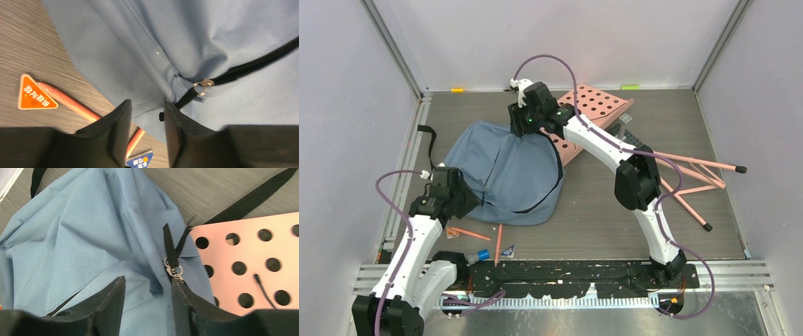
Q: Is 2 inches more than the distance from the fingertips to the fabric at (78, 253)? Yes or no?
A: no
